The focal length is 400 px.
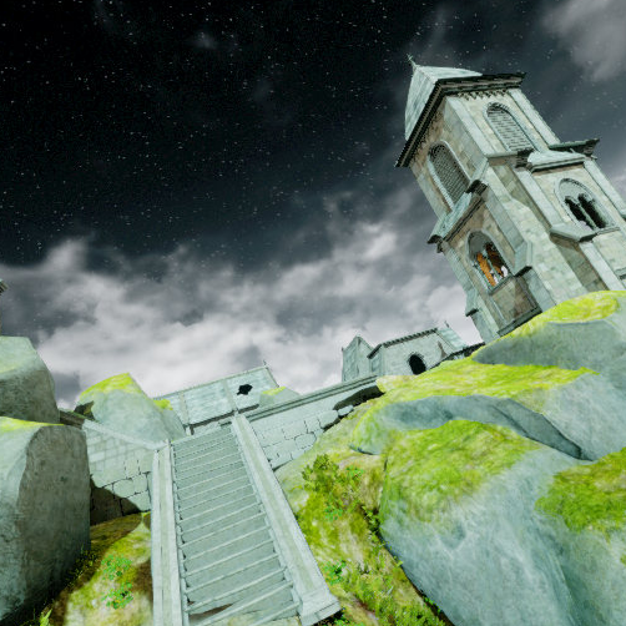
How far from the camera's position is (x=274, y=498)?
970 cm

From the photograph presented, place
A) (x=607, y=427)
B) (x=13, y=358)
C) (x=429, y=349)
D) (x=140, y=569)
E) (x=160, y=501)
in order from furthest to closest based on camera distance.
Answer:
(x=429, y=349), (x=13, y=358), (x=160, y=501), (x=607, y=427), (x=140, y=569)

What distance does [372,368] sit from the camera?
39.5 metres

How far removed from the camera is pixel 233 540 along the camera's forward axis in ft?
28.7

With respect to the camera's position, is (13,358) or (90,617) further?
(13,358)

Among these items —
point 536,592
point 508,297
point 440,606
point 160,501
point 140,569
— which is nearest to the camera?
point 536,592

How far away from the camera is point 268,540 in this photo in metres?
8.64

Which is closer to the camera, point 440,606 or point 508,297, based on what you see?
point 440,606

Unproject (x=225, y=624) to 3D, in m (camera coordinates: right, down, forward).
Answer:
(-1.58, 5.59, 7.01)

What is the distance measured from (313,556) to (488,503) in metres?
3.74

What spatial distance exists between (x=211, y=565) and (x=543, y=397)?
8385mm

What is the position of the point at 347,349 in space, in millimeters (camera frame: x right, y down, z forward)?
(3754, 4146, 44256)

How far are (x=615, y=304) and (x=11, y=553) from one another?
1420 cm

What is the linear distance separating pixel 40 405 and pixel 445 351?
34.5 metres

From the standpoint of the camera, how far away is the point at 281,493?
10.0 meters

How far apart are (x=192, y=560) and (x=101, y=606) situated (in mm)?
1793

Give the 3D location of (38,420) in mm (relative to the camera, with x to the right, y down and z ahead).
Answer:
(-7496, 2952, 10618)

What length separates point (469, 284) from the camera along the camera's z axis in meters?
21.9

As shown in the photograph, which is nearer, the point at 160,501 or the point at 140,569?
the point at 140,569

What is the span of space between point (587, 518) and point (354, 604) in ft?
14.9

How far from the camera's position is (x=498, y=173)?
19.5 meters

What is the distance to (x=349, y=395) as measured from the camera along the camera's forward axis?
14.9 meters

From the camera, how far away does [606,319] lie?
1007cm
